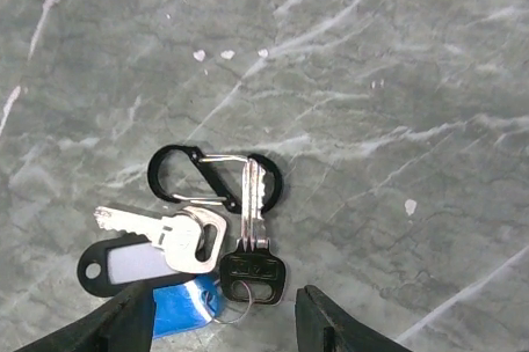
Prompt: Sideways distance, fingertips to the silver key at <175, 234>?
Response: left 2.2 centimeters

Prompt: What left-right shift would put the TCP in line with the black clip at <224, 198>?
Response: left 0.3 centimeters

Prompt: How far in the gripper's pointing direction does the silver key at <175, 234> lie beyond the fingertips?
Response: 2.7 centimeters

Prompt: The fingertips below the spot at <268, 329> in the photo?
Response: no

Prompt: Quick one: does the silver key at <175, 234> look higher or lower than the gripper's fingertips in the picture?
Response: higher

